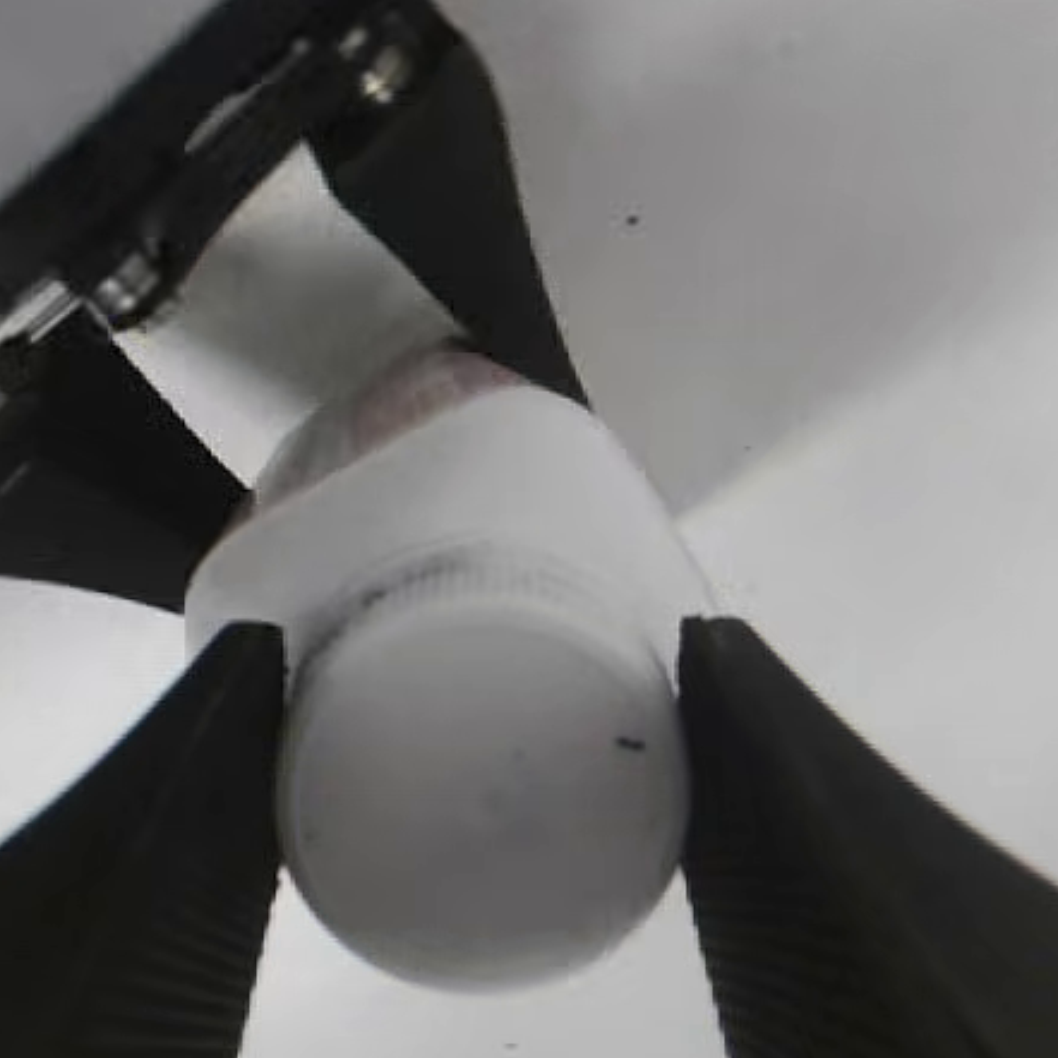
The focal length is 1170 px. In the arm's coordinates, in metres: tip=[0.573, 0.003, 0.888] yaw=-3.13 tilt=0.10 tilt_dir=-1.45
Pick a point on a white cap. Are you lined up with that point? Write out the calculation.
White cap: at (481, 797)
Going straight down, the gripper lands at: (485, 709)
Gap right in the image ≈ 0.000 m
Gap up in the image ≈ -0.002 m
Image right, in the arm's axes = (cos(yaw), sin(yaw)) = (cos(-3.13), sin(-3.13)) = (-1.000, -0.012)
Image up, in the arm's axes = (-sin(yaw), cos(yaw)) = (0.012, -1.000)
Move = gap right × image right + gap up × image up = 0.000 × (-1.000, -0.012) + (-0.002) × (0.012, -1.000) = (0.000, 0.002) m
New position = tip + move = (0.573, 0.003) + (0.000, 0.002) = (0.573, 0.005) m
Distance to move = √(0.000² + 0.002²) = 0.002 m
Lined up (within 0.02 m)? 0.002 < 0.02, so yes
